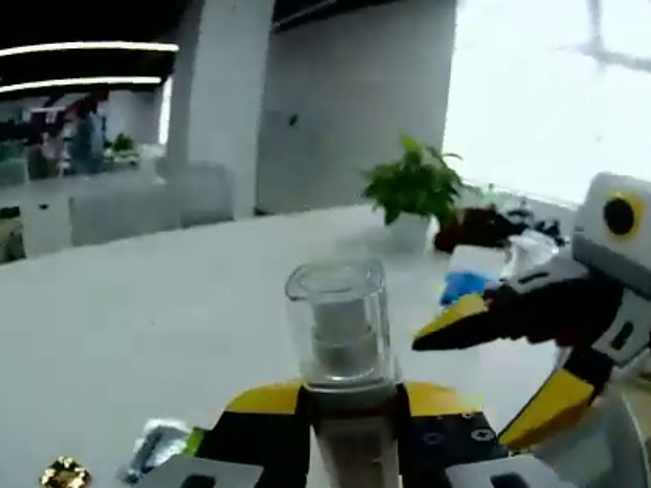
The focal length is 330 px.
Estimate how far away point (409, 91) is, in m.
2.411
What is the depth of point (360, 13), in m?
2.524
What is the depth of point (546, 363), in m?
0.513
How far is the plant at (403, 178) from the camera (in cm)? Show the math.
Real size ≈ 31.5 cm
Edge pixels: (366, 180), (458, 177)
Size in the image = √((458 − 366)² + (180 − 177)²) = 92 px
Distance from the camera = focal length × real size / size in the image = 330 × 31.5 / 92 = 113.0 cm
